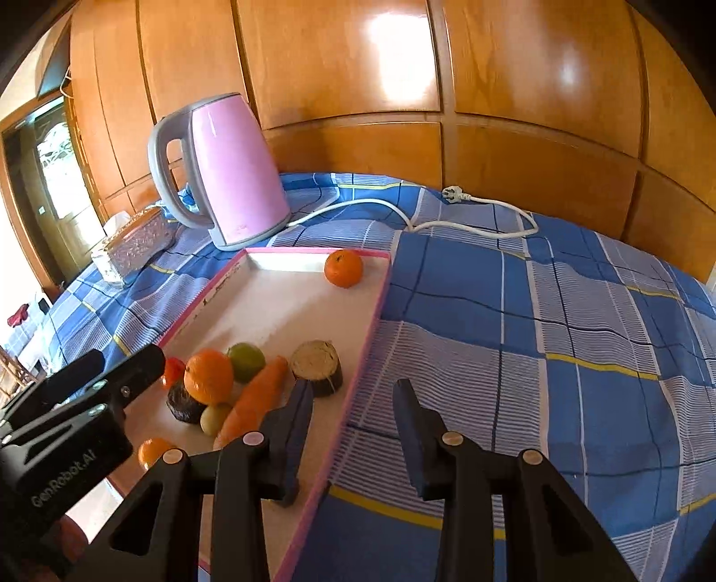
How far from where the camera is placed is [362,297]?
264 mm

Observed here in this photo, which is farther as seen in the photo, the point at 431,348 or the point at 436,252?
the point at 436,252

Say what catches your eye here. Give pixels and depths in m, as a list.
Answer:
- green fruit (245,360): 0.190 m
- pink-rimmed white tray (286,259): 0.309 m
- pink electric kettle (223,170): 0.309 m
- carrot (254,400): 0.165 m

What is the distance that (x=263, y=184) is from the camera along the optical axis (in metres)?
0.35

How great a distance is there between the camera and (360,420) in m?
0.18

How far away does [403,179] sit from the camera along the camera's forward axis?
450 mm

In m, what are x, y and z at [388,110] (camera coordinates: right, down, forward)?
(0.062, -0.340, 0.370)

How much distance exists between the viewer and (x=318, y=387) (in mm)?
182

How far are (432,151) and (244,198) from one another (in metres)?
0.32

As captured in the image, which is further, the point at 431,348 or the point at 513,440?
the point at 431,348

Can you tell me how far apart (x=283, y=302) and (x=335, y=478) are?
0.590 feet

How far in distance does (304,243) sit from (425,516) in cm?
32.5

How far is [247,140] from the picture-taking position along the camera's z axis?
0.31 meters

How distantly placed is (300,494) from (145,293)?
0.40 meters

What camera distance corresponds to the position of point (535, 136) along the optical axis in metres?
0.30

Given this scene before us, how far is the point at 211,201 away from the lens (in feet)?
1.08

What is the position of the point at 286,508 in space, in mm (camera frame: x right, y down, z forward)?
(-40, 118, 132)

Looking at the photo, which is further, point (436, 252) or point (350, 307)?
point (436, 252)
